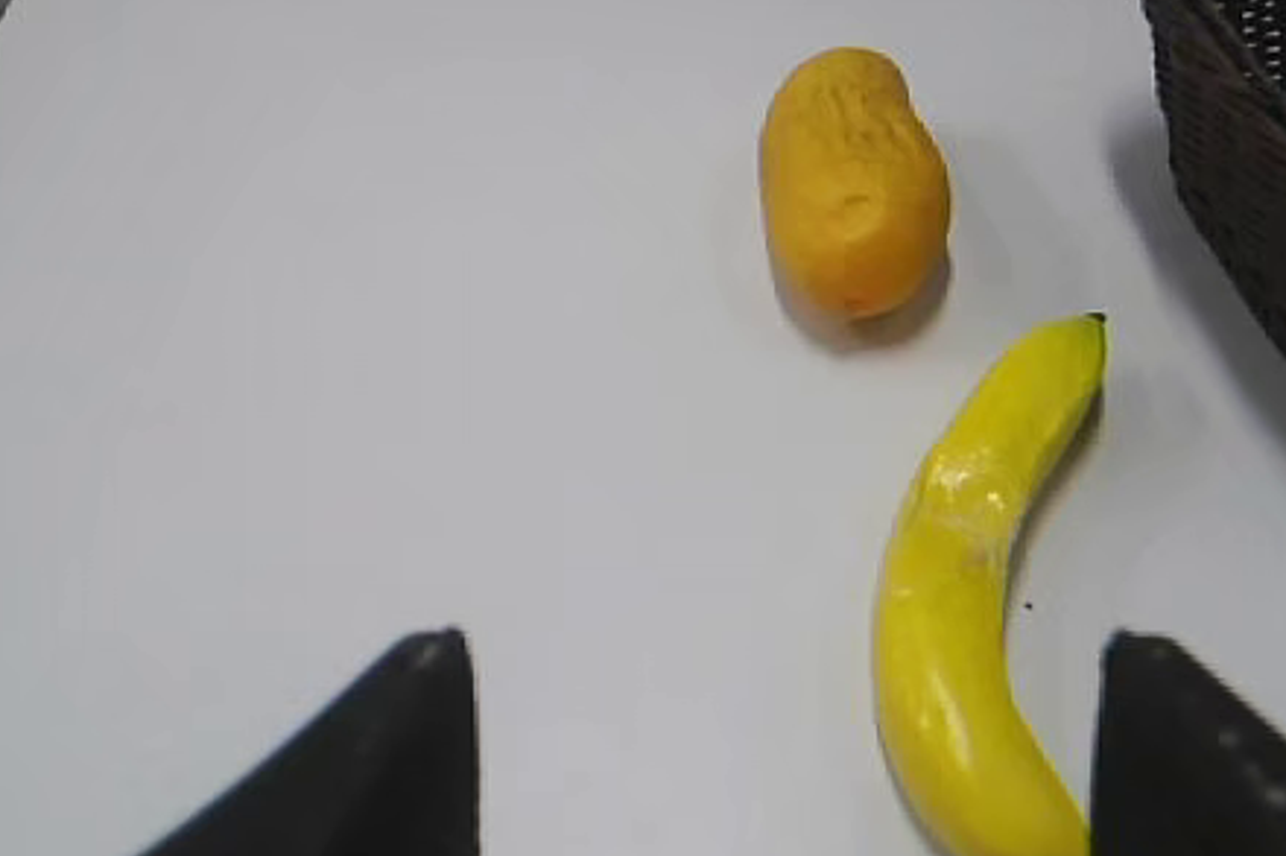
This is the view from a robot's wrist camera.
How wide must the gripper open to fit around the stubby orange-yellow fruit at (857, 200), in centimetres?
5.9

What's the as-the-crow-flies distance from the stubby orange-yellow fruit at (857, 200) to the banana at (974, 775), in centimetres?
18.7

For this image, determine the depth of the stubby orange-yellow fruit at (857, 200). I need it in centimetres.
45.2

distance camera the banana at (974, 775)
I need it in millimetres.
341

